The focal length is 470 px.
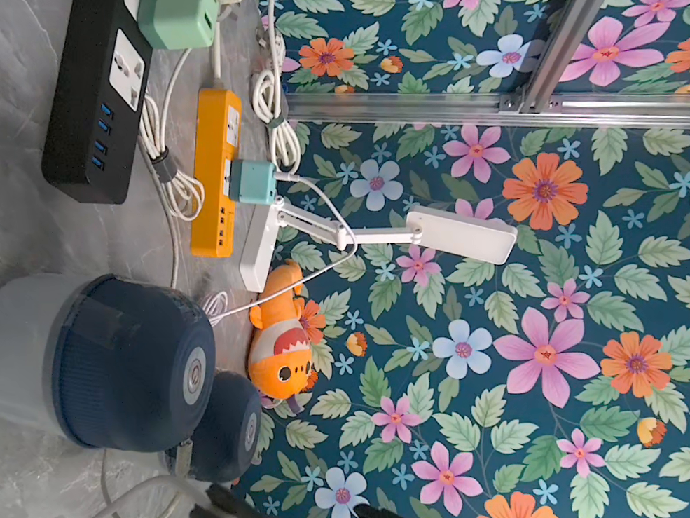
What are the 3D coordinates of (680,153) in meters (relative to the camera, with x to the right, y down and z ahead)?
(0.503, -0.143, 0.853)

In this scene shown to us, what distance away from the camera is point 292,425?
31.43 inches

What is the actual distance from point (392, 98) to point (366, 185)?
140 mm

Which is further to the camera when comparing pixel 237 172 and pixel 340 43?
pixel 340 43

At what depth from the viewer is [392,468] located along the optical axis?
2.543ft

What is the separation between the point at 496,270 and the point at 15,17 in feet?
2.43

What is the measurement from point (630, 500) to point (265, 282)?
619 mm

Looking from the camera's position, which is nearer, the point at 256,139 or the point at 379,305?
the point at 256,139

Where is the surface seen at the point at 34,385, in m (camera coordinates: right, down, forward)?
(-0.153, 0.058, 0.204)

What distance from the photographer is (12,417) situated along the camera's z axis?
22.1cm

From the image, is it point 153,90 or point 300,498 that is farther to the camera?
point 300,498

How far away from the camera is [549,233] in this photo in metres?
0.84

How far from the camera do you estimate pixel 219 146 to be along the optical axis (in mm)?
484

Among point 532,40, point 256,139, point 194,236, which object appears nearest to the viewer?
point 194,236

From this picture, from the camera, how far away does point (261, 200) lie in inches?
20.01

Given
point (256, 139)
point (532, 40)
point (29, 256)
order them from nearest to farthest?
1. point (29, 256)
2. point (256, 139)
3. point (532, 40)

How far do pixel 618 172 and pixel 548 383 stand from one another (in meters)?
0.34

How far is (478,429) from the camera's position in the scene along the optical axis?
2.556 ft

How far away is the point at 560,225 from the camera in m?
0.84

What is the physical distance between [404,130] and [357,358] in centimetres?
38.9

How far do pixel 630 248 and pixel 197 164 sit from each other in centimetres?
68.4

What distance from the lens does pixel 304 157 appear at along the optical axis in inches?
35.61

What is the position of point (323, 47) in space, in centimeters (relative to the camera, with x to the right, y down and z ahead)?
(-4.1, -29.6, 76.0)
